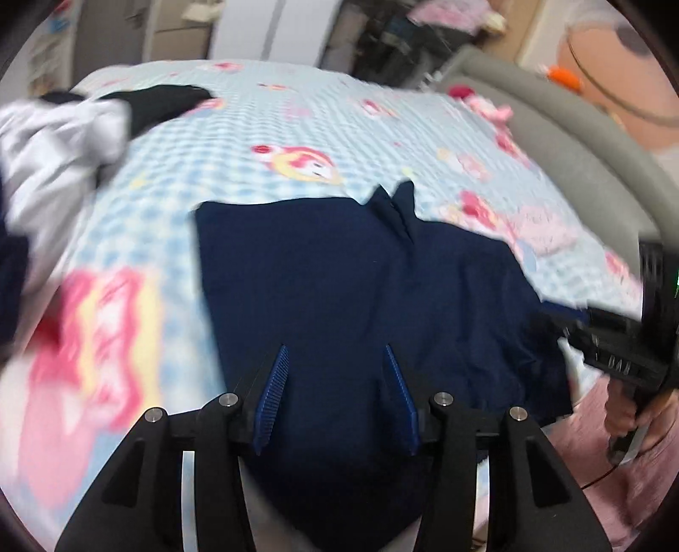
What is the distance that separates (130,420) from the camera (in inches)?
3.72

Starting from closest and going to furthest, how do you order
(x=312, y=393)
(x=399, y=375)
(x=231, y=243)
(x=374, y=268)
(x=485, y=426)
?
(x=485, y=426) → (x=399, y=375) → (x=312, y=393) → (x=231, y=243) → (x=374, y=268)

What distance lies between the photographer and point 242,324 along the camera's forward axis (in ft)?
0.511

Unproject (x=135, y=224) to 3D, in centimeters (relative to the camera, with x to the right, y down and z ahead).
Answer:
(-16.6, -4.8, 16.9)

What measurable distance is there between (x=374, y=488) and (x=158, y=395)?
128mm

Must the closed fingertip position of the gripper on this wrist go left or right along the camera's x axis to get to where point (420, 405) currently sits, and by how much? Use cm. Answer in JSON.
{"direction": "right", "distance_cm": 2.8}

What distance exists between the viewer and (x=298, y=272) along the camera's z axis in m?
0.196

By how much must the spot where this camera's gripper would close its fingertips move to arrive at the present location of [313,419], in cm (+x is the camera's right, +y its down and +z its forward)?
(-1.1, 4.2, 0.0)

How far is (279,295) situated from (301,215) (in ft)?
0.278

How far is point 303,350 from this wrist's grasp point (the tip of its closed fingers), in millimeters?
35

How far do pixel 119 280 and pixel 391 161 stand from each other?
43.8 centimetres

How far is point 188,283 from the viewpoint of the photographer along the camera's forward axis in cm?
16.3

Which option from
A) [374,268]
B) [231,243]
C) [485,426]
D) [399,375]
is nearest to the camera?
[485,426]

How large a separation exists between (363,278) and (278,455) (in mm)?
145

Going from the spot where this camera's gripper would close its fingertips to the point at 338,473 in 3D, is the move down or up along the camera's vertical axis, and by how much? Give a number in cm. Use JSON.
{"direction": "down", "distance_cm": 6.8}

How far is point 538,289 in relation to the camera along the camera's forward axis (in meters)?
0.293

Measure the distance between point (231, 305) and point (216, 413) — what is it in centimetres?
10.3

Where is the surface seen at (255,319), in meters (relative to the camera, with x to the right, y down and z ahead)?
(-0.050, 0.024, 0.161)

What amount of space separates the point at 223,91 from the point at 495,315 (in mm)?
777

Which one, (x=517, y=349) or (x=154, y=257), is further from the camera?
(x=517, y=349)

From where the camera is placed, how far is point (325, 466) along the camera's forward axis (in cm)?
11.4

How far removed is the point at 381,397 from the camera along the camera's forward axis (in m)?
0.150

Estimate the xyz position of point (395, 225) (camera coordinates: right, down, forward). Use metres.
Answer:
(0.066, -0.059, 0.263)

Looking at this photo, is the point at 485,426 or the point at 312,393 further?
the point at 312,393

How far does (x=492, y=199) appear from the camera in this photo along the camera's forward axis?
503 millimetres

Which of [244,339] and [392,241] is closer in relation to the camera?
[244,339]

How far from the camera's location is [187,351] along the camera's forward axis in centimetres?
13.0
